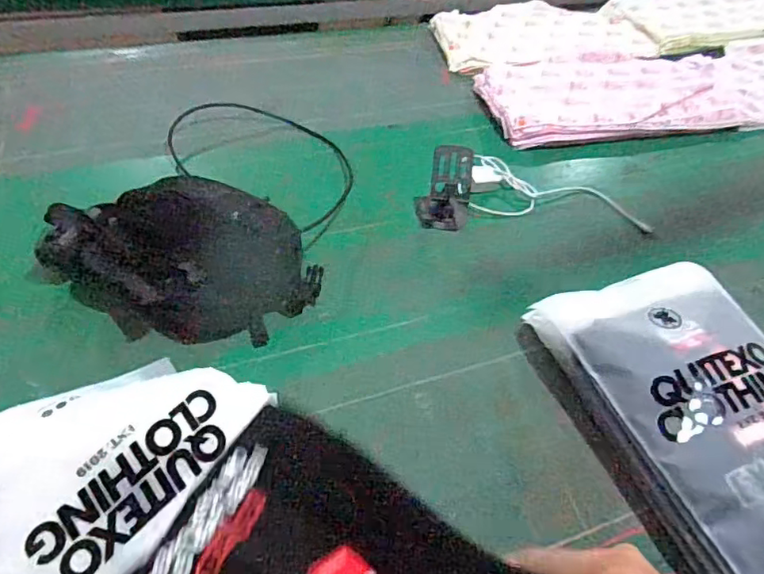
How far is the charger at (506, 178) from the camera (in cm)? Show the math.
Endpoints: (472, 183), (652, 228)
True size ≈ 29.8 cm
Apparent size = √((652 − 472)² + (228 − 183)²) = 186 px
Focal length ≈ 560 px
Distance from the camera = focal length × true size / apparent size = 560 × 29.8 / 186 = 89.7 cm
